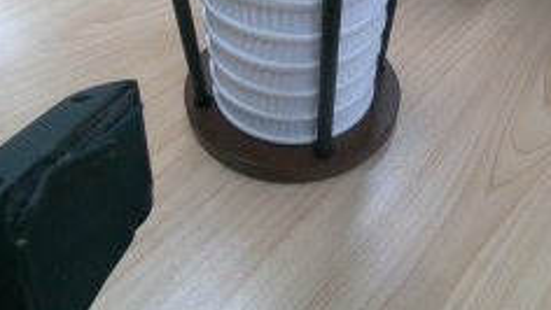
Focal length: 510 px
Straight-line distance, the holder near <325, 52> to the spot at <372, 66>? 5 centimeters.
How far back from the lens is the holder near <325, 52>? 18 centimeters.
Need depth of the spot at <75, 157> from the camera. 8 centimeters.
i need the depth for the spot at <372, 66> 22 centimeters.
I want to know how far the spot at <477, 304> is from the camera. 19 centimeters.
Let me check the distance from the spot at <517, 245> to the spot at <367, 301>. 7 centimeters.
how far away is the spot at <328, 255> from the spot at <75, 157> 15 centimeters.
